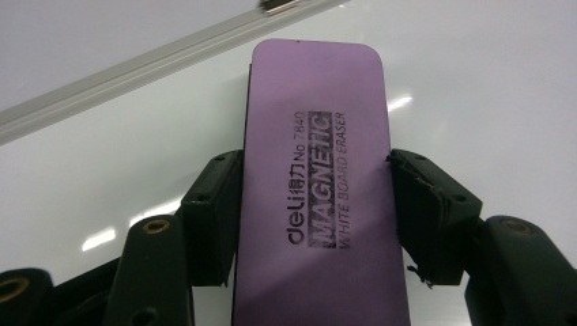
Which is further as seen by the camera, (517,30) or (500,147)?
(517,30)

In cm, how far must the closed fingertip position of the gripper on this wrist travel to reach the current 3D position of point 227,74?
7.5

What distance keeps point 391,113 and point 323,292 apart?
0.305ft

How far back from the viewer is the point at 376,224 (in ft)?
0.28

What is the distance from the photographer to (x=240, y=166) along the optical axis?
0.09m

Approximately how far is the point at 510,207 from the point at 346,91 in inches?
3.46

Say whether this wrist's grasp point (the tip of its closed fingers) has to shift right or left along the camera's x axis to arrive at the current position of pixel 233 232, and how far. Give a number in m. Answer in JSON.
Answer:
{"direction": "left", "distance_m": 0.025}

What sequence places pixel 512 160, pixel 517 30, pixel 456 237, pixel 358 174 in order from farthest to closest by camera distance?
pixel 517 30, pixel 512 160, pixel 358 174, pixel 456 237

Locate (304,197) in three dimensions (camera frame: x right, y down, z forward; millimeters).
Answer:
(4, 10, 86)

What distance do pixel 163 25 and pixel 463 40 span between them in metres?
0.16

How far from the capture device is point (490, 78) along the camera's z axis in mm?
144

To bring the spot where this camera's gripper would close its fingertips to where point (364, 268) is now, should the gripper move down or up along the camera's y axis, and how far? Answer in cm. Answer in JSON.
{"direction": "down", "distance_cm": 2.1}

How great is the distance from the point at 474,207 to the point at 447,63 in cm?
10.8

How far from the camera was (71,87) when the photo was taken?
0.15 meters

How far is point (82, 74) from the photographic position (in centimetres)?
15.9

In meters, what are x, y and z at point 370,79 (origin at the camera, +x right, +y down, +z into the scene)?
(0.028, -0.029, 0.101)

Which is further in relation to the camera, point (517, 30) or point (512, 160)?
point (517, 30)

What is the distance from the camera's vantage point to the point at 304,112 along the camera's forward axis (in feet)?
0.32

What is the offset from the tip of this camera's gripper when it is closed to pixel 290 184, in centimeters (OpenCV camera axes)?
(-0.9, -0.1, -2.6)

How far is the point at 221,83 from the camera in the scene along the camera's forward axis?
147 millimetres

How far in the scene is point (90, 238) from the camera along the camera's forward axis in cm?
12.4

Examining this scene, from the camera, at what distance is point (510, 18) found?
15.6 centimetres

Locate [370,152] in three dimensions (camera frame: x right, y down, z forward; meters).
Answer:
(0.026, -0.003, 0.092)

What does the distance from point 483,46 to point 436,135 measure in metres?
0.06

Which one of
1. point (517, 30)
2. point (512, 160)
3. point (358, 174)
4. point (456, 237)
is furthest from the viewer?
point (517, 30)

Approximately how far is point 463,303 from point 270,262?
0.08 meters
